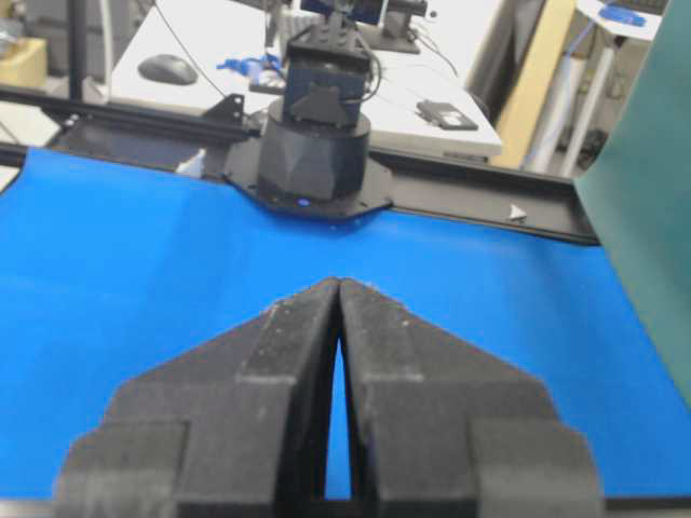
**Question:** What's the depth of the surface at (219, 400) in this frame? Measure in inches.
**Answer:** 3 in

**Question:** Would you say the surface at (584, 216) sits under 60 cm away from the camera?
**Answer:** No

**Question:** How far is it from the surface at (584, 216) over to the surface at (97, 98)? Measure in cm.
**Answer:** 65 cm

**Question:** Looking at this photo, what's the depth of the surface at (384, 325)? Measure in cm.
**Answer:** 12 cm

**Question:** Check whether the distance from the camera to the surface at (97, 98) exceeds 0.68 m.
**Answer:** Yes

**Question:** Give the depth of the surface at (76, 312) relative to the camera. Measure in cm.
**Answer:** 57 cm

